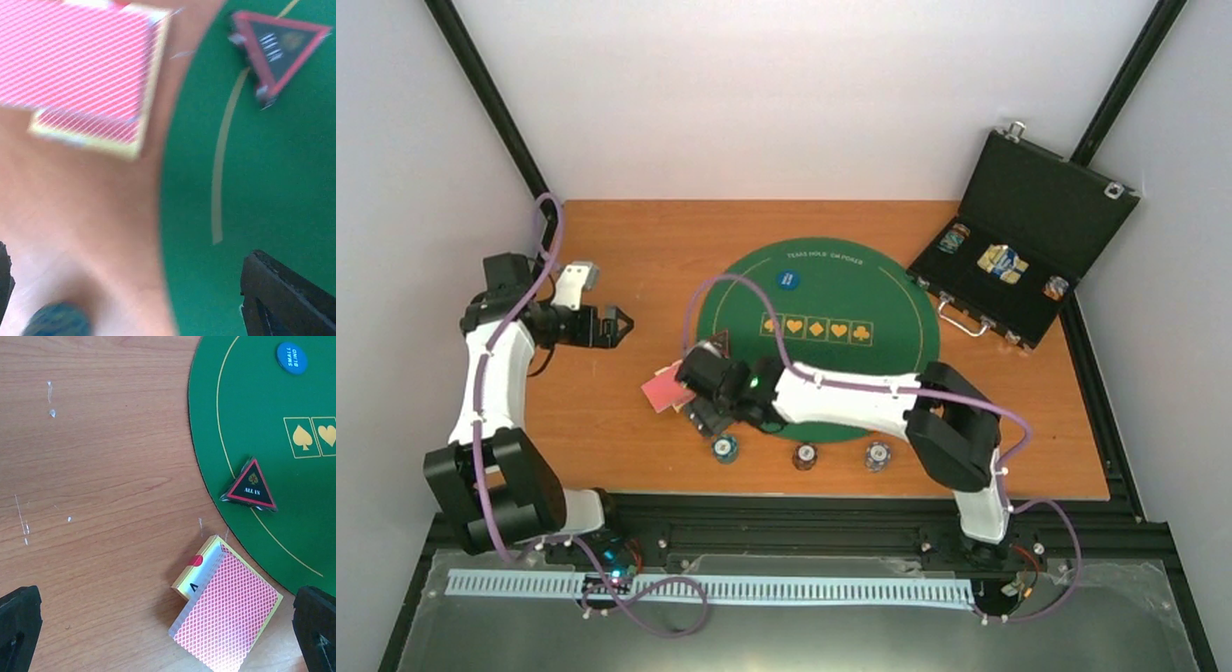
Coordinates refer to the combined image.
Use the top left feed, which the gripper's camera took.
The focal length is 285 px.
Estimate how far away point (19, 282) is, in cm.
17.0
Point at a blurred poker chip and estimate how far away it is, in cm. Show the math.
Pixel: (57, 323)
Opposite edges: (30, 319), (89, 319)
Span in the image = 89 - 30 = 59 px
Real span: about 3.3 cm
Distance = focal length * real span / span in the image = 285 * 3.3 / 59 = 15.9 cm
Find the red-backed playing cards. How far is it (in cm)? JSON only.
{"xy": [67, 71], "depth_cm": 15.4}
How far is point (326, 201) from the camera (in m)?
0.178
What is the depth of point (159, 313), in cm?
16.9
